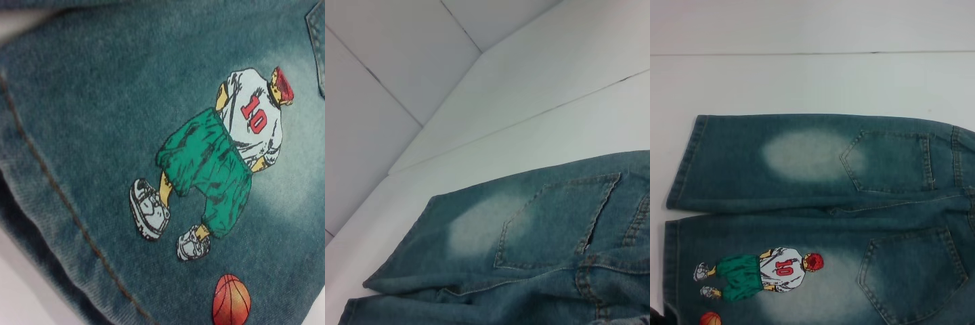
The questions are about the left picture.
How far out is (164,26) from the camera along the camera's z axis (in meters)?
0.188

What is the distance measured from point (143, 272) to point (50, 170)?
5.3 centimetres

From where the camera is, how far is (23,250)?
0.132 meters

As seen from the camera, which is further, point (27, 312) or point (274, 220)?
point (274, 220)

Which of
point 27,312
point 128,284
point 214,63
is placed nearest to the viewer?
point 27,312

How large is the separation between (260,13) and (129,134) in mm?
136

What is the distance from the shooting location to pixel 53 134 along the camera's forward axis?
142 millimetres

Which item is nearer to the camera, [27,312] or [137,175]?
[27,312]

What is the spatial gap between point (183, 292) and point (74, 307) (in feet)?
0.160

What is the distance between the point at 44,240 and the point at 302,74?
0.215 meters

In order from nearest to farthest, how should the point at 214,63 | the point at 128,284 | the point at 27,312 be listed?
the point at 27,312, the point at 128,284, the point at 214,63

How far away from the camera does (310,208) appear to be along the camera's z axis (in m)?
0.253

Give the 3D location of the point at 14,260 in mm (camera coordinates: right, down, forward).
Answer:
(-45, 30, 129)

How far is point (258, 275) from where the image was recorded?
20.6cm

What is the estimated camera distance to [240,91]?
0.227 m

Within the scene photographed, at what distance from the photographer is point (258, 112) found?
0.236 metres

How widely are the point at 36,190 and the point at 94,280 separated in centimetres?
3.7

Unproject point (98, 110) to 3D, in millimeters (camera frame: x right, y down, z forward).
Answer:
(-24, -20, 156)

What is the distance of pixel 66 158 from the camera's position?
0.144 metres

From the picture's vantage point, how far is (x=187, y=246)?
0.176m

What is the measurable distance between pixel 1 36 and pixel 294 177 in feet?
0.587

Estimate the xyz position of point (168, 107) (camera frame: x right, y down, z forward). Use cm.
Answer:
(0.3, -2.4, 18.3)

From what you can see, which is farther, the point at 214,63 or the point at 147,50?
the point at 214,63
